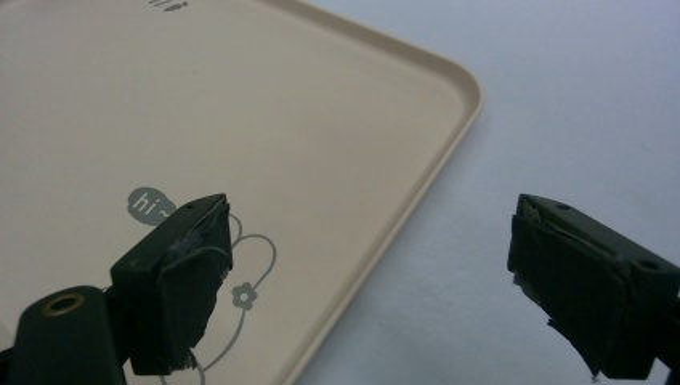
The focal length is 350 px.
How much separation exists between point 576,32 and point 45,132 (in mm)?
370

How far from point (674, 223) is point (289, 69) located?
0.235 m

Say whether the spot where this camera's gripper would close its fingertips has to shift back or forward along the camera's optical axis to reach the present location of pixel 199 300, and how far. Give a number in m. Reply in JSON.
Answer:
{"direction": "back", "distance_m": 0.034}

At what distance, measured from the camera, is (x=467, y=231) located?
0.572 feet

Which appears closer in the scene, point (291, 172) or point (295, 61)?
point (291, 172)

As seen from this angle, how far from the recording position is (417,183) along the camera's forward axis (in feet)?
0.614

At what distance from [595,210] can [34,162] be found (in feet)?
1.023

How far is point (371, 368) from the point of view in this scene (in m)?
0.143

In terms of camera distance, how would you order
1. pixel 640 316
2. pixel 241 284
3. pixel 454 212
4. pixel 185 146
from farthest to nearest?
pixel 185 146, pixel 454 212, pixel 241 284, pixel 640 316

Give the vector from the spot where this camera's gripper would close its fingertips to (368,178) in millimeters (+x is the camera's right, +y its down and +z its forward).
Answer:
(7, -14, 77)

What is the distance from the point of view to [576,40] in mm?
254

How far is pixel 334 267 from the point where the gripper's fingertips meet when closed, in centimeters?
6.0

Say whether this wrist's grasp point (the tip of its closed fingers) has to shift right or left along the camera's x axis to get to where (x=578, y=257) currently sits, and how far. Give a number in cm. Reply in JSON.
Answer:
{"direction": "right", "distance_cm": 4.0}

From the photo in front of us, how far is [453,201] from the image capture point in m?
0.184

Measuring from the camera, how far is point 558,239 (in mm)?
76

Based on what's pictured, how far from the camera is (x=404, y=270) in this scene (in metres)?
0.164

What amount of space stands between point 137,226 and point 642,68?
0.333 meters

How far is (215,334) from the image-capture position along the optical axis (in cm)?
14.9

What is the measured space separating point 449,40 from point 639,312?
0.237 m

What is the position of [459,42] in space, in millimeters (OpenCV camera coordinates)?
(88, -110, 255)

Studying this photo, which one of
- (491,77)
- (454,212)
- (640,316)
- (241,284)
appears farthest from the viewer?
(491,77)

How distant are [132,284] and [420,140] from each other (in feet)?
0.558

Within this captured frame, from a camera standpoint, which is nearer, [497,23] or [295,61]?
[295,61]

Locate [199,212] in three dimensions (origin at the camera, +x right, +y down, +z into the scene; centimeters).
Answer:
(-3.4, 0.5, 8.6)

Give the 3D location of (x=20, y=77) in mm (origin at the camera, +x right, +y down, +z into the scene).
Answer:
(-221, -79, 240)

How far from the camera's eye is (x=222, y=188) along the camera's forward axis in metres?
0.188

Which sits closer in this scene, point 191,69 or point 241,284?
point 241,284
